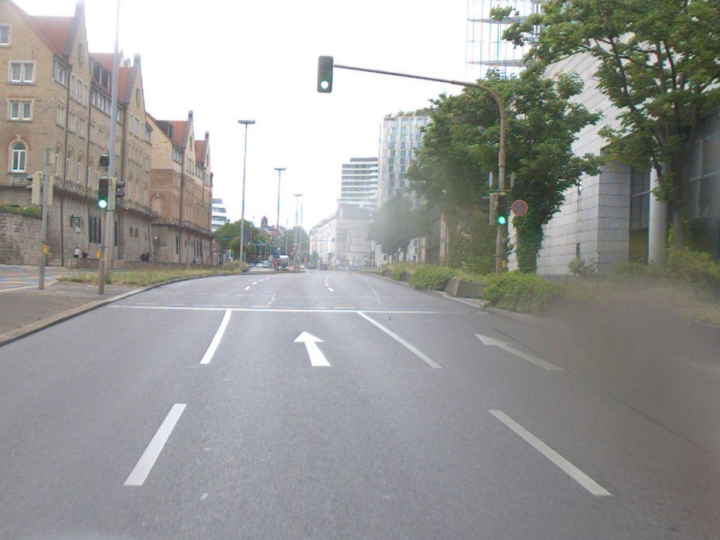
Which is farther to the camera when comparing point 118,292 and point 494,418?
point 118,292

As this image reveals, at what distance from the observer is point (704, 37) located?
19036mm

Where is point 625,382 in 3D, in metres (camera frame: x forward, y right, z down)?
(11.08, 3.02, 1.22)

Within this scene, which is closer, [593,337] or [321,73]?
[593,337]

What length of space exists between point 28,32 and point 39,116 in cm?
660

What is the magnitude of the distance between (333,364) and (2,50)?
2816 inches

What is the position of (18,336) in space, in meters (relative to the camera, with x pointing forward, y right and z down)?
(14.27, -5.17, 0.96)

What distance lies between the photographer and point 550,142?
33.3 m

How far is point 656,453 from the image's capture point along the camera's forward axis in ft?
24.2

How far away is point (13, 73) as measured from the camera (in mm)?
75648

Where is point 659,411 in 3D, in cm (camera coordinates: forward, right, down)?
(909, 279, 126)

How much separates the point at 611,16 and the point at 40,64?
64020mm

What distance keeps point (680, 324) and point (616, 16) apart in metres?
7.45

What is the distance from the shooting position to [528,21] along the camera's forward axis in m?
22.2

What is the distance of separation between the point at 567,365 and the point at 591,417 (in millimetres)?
3926

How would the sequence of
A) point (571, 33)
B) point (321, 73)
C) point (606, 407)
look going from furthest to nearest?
point (321, 73) > point (571, 33) > point (606, 407)

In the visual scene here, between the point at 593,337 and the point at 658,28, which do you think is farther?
the point at 658,28

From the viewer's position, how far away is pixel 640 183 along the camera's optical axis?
4499 cm

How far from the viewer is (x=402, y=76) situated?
26.9 meters

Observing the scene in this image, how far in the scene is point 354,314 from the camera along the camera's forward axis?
20837 mm

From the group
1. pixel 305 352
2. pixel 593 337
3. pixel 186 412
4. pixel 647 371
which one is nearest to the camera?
pixel 186 412

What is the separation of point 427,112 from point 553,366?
34.1m

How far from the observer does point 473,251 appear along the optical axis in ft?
134
